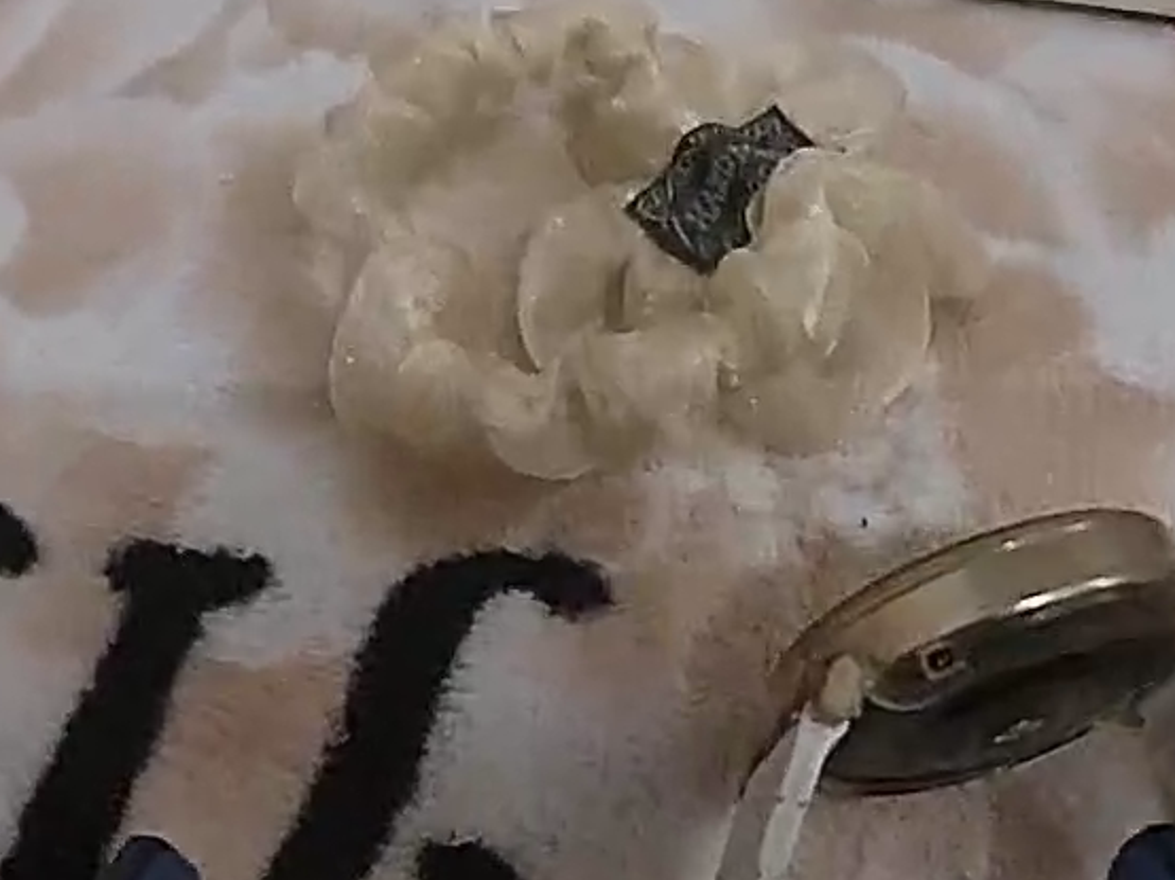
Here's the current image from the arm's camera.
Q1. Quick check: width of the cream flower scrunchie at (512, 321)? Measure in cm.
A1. approx. 7.7 centimeters

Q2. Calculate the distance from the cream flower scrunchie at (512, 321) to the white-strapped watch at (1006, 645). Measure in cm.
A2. approx. 6.6 centimeters

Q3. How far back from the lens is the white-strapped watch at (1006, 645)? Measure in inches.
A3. approx. 4.3 inches

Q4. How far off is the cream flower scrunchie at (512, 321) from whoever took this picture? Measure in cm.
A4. approx. 14.4 centimeters

